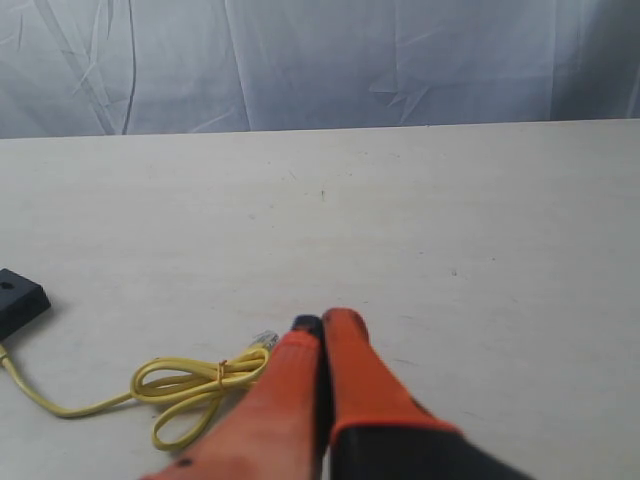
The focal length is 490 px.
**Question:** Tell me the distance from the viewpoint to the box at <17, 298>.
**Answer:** 397 millimeters

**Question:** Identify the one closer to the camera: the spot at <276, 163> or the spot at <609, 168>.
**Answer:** the spot at <609, 168>

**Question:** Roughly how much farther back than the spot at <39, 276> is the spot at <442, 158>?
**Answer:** 127 millimeters

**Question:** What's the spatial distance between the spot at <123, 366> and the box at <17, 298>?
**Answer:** 115 millimeters

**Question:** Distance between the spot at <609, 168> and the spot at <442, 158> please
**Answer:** 174 millimeters

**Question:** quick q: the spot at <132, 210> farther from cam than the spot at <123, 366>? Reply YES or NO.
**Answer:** YES

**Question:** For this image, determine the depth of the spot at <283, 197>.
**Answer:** 543 millimeters

